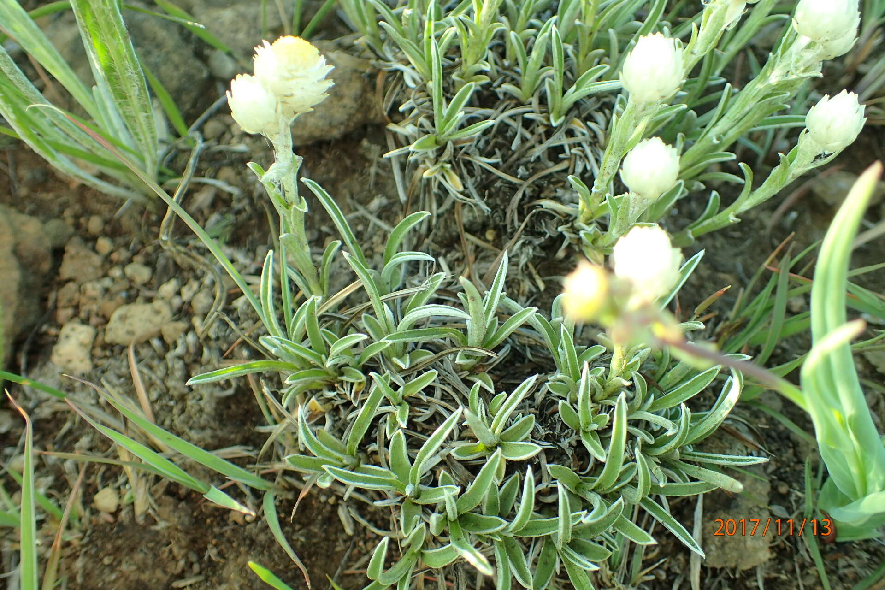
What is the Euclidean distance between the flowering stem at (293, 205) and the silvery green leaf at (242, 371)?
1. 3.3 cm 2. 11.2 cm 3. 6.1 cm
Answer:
3.
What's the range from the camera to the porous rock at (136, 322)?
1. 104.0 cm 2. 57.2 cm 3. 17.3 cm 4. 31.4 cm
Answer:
4.
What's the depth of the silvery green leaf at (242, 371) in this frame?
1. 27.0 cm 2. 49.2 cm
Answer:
1.
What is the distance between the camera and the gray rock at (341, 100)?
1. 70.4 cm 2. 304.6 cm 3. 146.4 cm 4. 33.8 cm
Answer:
4.
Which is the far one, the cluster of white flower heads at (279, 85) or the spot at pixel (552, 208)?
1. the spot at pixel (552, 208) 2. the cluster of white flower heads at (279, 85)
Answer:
1.
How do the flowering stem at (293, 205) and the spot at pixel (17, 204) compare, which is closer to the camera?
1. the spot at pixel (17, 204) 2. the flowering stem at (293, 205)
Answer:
2.
